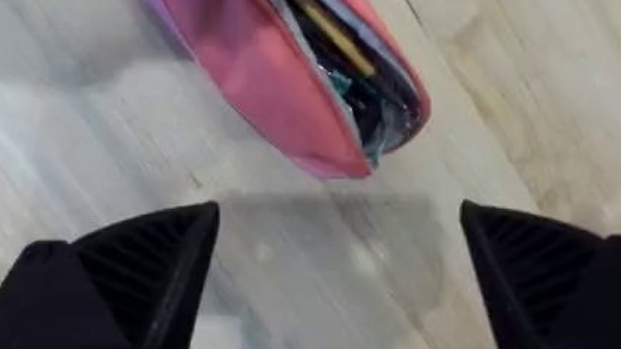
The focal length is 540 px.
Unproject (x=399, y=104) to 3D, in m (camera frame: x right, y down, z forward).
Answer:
(0.060, -0.047, 0.358)

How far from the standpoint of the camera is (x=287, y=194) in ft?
1.338

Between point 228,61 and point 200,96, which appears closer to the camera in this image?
point 228,61

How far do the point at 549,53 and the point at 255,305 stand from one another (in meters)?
0.306

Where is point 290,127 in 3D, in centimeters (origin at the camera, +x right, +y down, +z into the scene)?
(-1.3, -3.0, 35.1)

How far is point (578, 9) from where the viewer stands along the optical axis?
17.02 inches

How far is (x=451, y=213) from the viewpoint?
1.385 feet

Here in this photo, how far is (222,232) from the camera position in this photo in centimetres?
40.3

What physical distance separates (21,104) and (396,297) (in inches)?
12.10

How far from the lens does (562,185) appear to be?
1.418 feet

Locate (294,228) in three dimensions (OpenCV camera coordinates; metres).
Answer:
(-0.011, 0.041, 0.409)

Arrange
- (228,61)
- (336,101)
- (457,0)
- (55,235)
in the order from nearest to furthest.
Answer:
(336,101) → (228,61) → (55,235) → (457,0)

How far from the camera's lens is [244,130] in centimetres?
40.4

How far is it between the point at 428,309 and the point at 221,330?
15.9 cm

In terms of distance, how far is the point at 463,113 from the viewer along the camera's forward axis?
1.385ft

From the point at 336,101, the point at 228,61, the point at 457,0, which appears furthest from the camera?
the point at 457,0

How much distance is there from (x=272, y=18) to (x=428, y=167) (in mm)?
171

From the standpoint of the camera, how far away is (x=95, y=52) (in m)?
0.392

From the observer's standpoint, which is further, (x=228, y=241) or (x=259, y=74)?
(x=228, y=241)

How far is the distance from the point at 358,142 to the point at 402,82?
5.0cm

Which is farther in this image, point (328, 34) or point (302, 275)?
point (302, 275)

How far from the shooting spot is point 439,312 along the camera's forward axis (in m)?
0.422

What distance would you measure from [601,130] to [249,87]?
291mm
